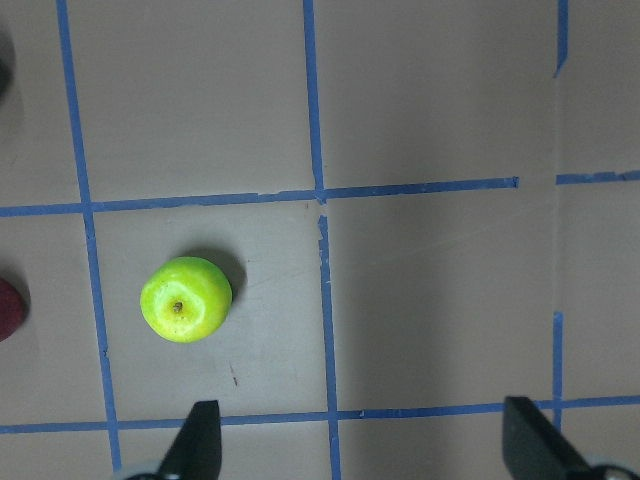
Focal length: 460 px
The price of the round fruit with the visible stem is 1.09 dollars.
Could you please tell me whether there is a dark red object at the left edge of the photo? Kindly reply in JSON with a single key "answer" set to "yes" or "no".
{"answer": "yes"}
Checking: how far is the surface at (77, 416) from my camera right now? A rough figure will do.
Roughly 506 millimeters.
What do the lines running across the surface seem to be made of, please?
Adhesive tape
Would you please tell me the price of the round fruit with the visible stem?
1.09 dollars
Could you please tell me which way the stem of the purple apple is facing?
The apple with the visible stem is actually green rather than purple, and its stem faces up towards the camera.
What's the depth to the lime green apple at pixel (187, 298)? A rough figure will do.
Roughly 421 millimeters.
